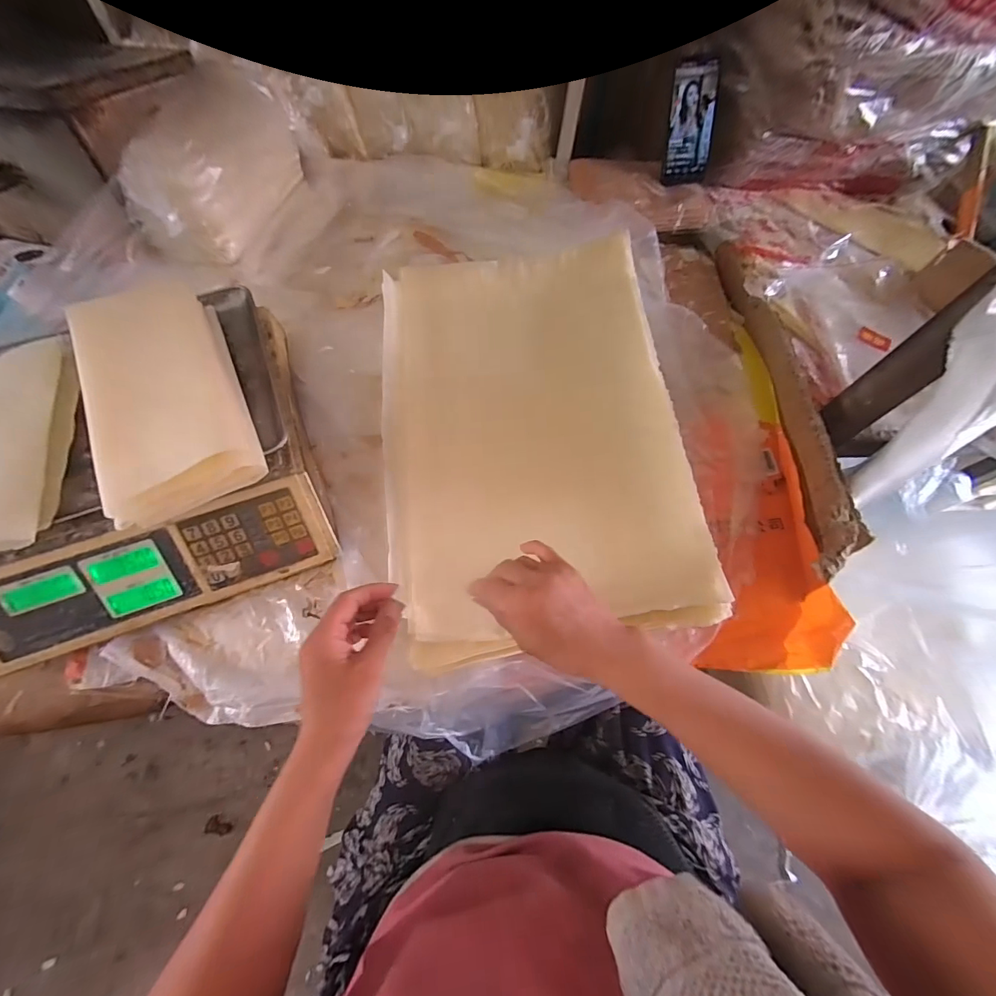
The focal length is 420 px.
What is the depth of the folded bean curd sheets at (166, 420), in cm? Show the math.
Opposite edges: (123, 291), (188, 513)
Physical size across the line of sight ≈ 21.6 cm
Apparent size = √((188 − 123)² + (513 − 291)²) = 231 px
Depth = focal length × physical size ÷ apparent size = 420 × 21.6 ÷ 231 = 39.3 cm
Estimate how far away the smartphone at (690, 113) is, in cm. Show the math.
Opposite edges: (700, 58), (683, 183)
Physical size across the line of sight ≈ 20.2 cm
Apparent size = √((700 − 683)² + (183 − 58)²) = 126 px
Depth = focal length × physical size ÷ apparent size = 420 × 20.2 ÷ 126 = 67.3 cm
